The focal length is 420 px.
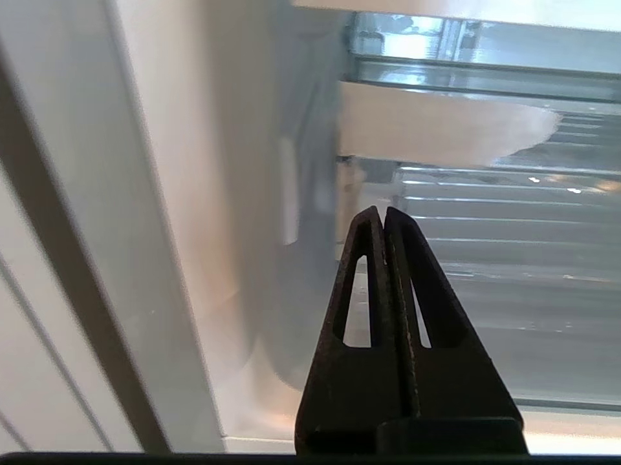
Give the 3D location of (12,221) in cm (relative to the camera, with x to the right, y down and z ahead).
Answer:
(-10.4, -0.4, 15.5)

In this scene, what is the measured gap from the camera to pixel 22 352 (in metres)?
0.198

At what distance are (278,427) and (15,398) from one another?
138 millimetres

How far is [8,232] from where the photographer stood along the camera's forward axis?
15.7cm

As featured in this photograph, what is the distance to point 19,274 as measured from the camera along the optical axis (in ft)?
0.553

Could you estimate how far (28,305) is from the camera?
0.178 meters

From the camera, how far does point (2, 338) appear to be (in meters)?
0.192

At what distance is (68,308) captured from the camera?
0.184m

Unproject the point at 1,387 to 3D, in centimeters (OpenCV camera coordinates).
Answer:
(-15.0, 7.6, 21.7)

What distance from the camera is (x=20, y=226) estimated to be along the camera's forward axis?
0.516 ft

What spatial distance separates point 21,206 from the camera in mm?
153

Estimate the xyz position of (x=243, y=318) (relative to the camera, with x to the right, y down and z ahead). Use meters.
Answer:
(-0.024, 0.031, 0.155)

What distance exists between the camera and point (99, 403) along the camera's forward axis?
0.224 metres
